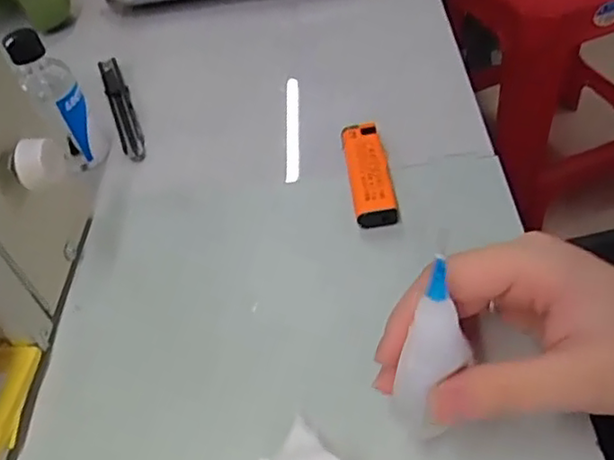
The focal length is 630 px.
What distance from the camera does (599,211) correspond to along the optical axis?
1273 mm

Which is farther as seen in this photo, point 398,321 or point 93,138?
point 93,138

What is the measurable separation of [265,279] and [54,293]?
0.113 m

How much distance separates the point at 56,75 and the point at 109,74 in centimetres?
9.6

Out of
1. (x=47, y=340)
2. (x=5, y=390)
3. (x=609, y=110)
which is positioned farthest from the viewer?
(x=609, y=110)

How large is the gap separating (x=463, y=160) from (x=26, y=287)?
25.1 cm

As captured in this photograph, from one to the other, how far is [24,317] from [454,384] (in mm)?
209

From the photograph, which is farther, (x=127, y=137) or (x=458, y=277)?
(x=127, y=137)

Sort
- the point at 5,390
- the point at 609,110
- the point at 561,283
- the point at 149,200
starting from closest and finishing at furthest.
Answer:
the point at 561,283 → the point at 5,390 → the point at 149,200 → the point at 609,110

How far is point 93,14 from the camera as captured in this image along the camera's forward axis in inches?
22.60

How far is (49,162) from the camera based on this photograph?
0.307 metres

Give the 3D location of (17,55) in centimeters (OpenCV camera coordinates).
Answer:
(-17.1, -10.3, 37.2)

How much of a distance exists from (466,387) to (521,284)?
4.4 centimetres

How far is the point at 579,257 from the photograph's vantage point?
24.7 centimetres

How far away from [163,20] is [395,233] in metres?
0.317

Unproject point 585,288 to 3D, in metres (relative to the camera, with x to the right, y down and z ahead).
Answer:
(0.104, 0.022, 0.235)

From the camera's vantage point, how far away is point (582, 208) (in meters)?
1.254

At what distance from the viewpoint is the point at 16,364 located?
0.302 metres

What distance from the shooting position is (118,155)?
16.82 inches

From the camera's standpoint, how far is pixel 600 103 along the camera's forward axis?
4.630 feet

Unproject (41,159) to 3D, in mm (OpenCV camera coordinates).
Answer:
(-127, -34, 300)

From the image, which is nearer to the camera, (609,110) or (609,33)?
(609,33)

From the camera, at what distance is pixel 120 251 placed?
36.6 centimetres
